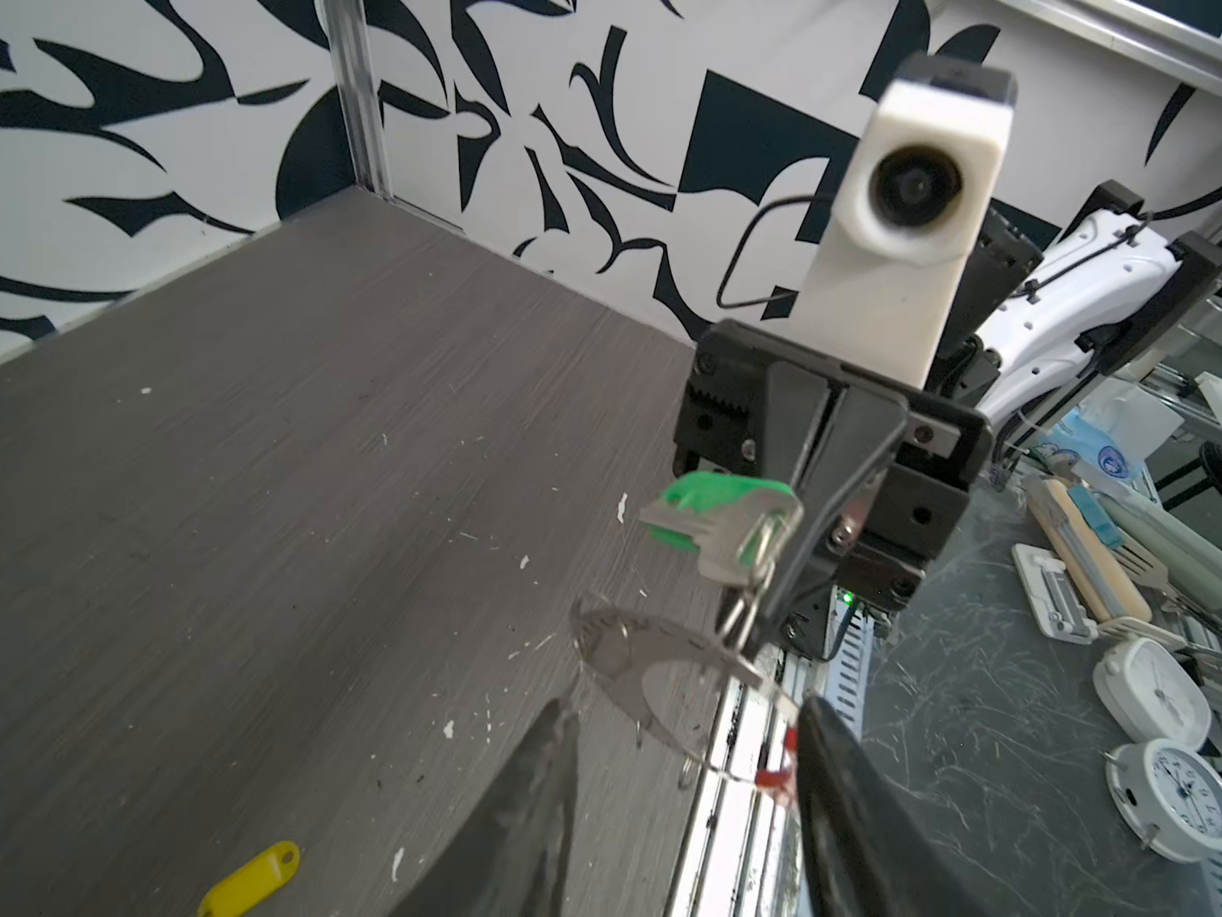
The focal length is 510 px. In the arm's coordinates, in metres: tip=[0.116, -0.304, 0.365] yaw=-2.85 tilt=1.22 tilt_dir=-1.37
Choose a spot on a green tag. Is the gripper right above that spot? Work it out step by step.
Green tag: pixel (693, 494)
Spot straight below the gripper: (555, 889)
Error right in the picture: about 0.005 m
Error up in the picture: about 0.054 m
Picture right, in the arm's axes = (cos(yaw), sin(yaw)) = (cos(-2.85), sin(-2.85)) = (-0.958, -0.287)
Picture up, in the arm's axes = (-sin(yaw), cos(yaw)) = (0.287, -0.958)
Move = error right * picture right + error up * picture up = 0.005 * (-0.958, -0.287) + 0.054 * (0.287, -0.958) = (0.011, -0.053) m
Target = tip + move = (0.116, -0.304) + (0.011, -0.053) = (0.127, -0.357) m
Distance to move = sqrt(0.011^2 + (-0.053)^2) = 0.054 m
Lined up (within 0.02 m)? 0.054 >= 0.02, so no
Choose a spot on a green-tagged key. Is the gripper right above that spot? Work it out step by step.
Green-tagged key: pixel (724, 529)
Spot straight below the gripper: (555, 889)
Error right in the picture: about 0.010 m
Error up in the picture: about 0.040 m
Picture right, in the arm's axes = (cos(yaw), sin(yaw)) = (cos(-2.85), sin(-2.85)) = (-0.958, -0.287)
Picture up, in the arm's axes = (-sin(yaw), cos(yaw)) = (0.287, -0.958)
Move = error right * picture right + error up * picture up = 0.010 * (-0.958, -0.287) + 0.040 * (0.287, -0.958) = (0.002, -0.041) m
Target = tip + move = (0.116, -0.304) + (0.002, -0.041) = (0.118, -0.345) m
Distance to move = sqrt(0.002^2 + (-0.041)^2) = 0.041 m
Lined up (within 0.02 m)? 0.041 >= 0.02, so no
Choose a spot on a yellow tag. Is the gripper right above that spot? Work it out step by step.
Yellow tag: pixel (249, 877)
Spot straight below the gripper: (555, 889)
Error right in the picture: about -0.182 m
Error up in the picture: about 0.005 m
Picture right, in the arm's axes = (cos(yaw), sin(yaw)) = (cos(-2.85), sin(-2.85)) = (-0.958, -0.287)
Picture up, in the arm's axes = (-sin(yaw), cos(yaw)) = (0.287, -0.958)
Move = error right * picture right + error up * picture up = -0.182 * (-0.958, -0.287) + 0.005 * (0.287, -0.958) = (0.176, 0.047) m
Target = tip + move = (0.116, -0.304) + (0.176, 0.047) = (0.292, -0.257) m
Distance to move = sqrt(0.176^2 + 0.047^2) = 0.182 m
Lined up (within 0.02 m)? 0.182 >= 0.02, so no
